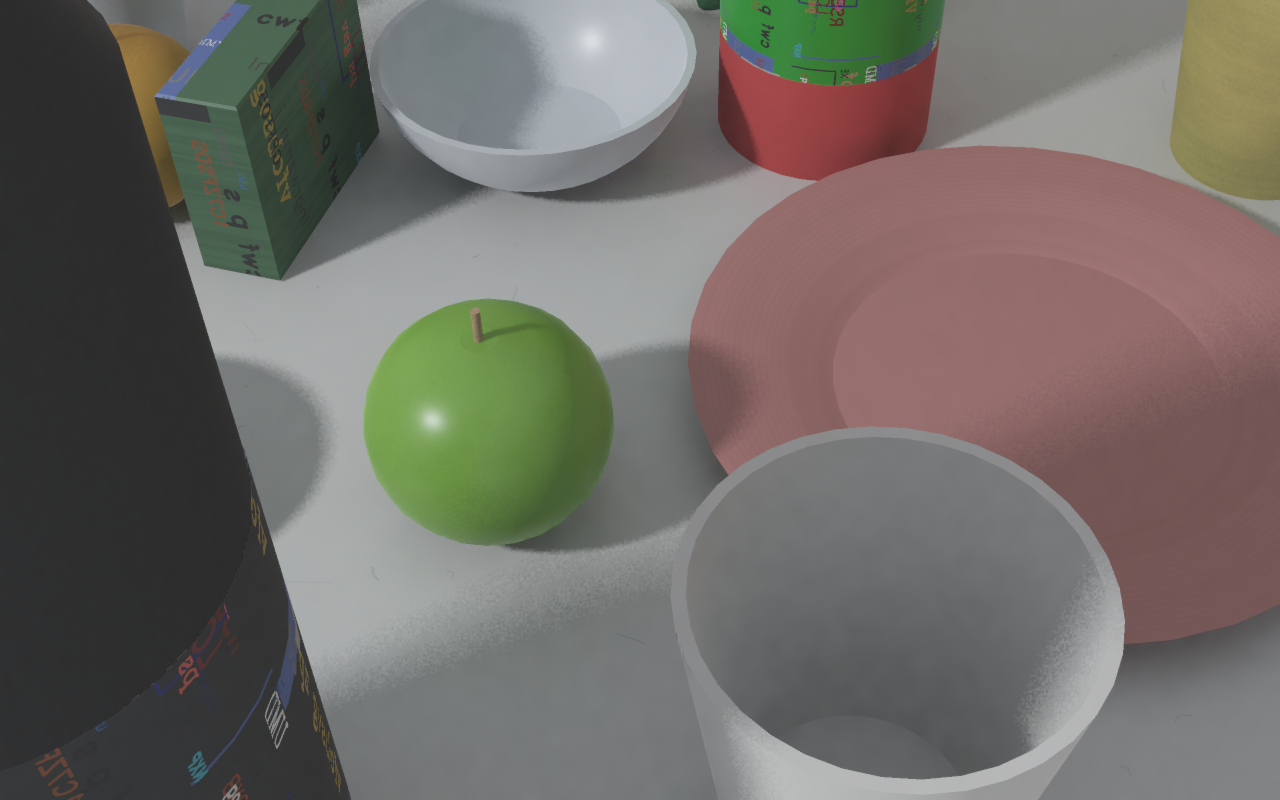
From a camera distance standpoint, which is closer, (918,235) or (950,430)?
(950,430)

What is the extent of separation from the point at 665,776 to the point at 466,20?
304 millimetres

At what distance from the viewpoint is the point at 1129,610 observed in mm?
401

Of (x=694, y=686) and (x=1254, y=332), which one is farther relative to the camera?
(x=1254, y=332)

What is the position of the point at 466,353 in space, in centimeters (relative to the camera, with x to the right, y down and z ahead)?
(-4.4, -1.2, 40.0)

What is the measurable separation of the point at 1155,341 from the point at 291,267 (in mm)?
277

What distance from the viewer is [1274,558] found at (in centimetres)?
41.2

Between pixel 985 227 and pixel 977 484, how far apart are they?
0.197m

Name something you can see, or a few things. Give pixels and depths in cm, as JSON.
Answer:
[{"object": "bowl", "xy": [533, 85], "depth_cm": 57.8}, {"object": "plate", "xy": [1027, 351], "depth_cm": 47.8}]

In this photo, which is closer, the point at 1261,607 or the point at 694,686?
the point at 694,686

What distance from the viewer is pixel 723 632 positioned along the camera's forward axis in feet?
1.128

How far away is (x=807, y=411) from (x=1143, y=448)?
97mm

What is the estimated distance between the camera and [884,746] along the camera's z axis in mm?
386

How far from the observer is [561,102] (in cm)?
57.0

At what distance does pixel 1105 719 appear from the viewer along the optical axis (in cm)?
39.4

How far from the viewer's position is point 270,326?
1.634 ft

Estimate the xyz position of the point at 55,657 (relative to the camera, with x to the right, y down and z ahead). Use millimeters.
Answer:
(-77, 34, 206)

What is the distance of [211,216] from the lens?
0.499 m
